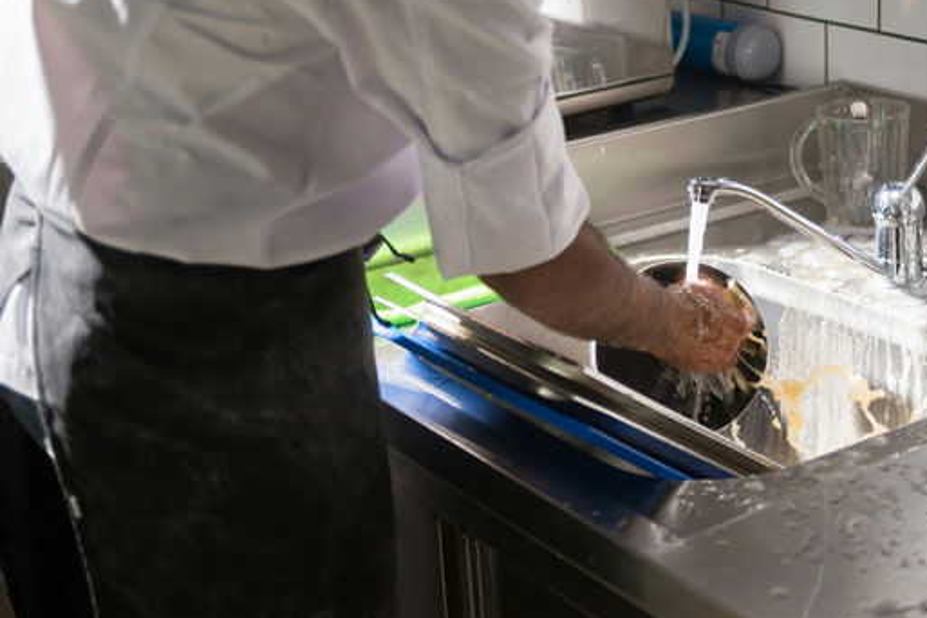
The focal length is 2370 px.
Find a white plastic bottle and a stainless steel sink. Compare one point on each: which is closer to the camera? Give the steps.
White plastic bottle: pixel (730, 47), depth ≈ 266.9 cm
Stainless steel sink: pixel (815, 364), depth ≈ 228.4 cm
Comparison: 228.4 < 266.9
Answer: stainless steel sink
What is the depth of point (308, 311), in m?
1.85
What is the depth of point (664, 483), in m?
1.85
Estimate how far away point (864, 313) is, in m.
2.22
